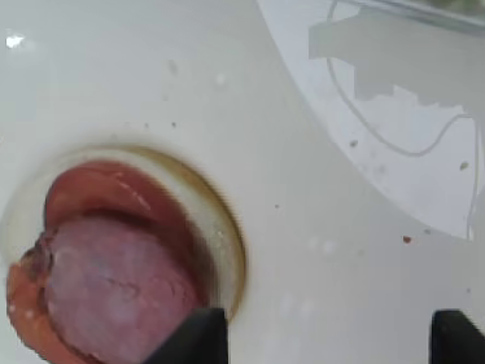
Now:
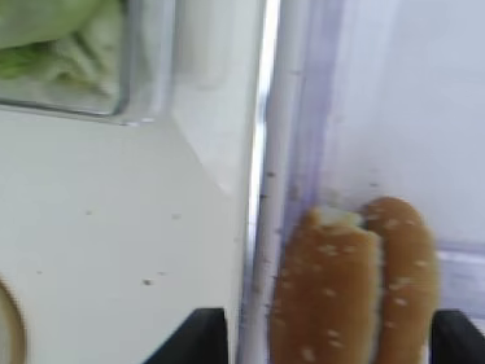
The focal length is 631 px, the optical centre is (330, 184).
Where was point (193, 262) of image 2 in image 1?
[471, 223]
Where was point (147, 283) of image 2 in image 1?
[406, 240]
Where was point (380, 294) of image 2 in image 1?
out of view
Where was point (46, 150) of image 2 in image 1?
[314, 57]
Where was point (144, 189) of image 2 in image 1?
[431, 124]
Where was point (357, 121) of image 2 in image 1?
out of view
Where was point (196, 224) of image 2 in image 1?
out of view
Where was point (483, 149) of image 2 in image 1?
out of view
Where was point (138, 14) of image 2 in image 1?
out of view
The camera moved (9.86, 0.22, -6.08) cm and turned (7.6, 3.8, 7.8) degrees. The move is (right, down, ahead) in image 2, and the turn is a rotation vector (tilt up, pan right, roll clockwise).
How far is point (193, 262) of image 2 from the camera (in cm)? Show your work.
In image 1: (471, 223)
Lens distortion: small
Corrected for the turn = (471, 223) rotated by (-7.6, -3.8, -7.8) degrees = (439, 290)
Parallax in x = 439 - 193 = 246 px
Pixels from centre = 439 - 330 = 109 px
Depth = (focal length * move right - pixels from centre * move ahead) / parallax = (631 * 9.86 - 109 * (-6.08)) / 246 = (6221.66 - (-662.72)) / 246 = 6884.38 / 246 = 28.0 cm
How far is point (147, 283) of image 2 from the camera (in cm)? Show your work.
In image 1: (406, 240)
Lens distortion: small
Corrected for the turn = (406, 240) rotated by (-7.6, -3.8, -7.8) degrees = (378, 317)
Parallax in x = 378 - 147 = 231 px
Pixels from centre = 378 - 330 = 48 px
Depth = (focal length * move right - pixels from centre * move ahead) / parallax = (631 * 9.86 - 48 * (-6.08)) / 231 = (6221.66 - (-291.84)) / 231 = 6513.5 / 231 = 28.2 cm
